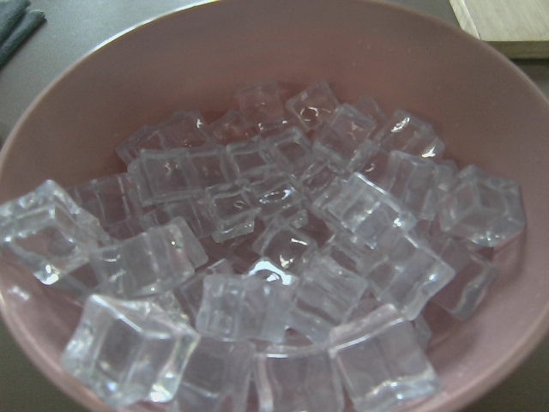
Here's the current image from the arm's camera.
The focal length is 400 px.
Operator: Tell me the distance from the viewpoint to the spot at pixel (463, 353).
Options: 14 cm | 27 cm
Robot: 14 cm
Operator: Tell me the distance from the viewpoint to the spot at pixel (298, 122).
Options: 13 cm | 23 cm | 42 cm
Robot: 23 cm
Operator: Tell me the distance from the viewpoint to the spot at pixel (249, 293).
Options: 14 cm | 57 cm | 28 cm
Robot: 14 cm
Operator: Tell me the distance from the viewpoint to the spot at pixel (431, 13).
Options: 22 cm | 58 cm | 94 cm | 36 cm
Robot: 36 cm
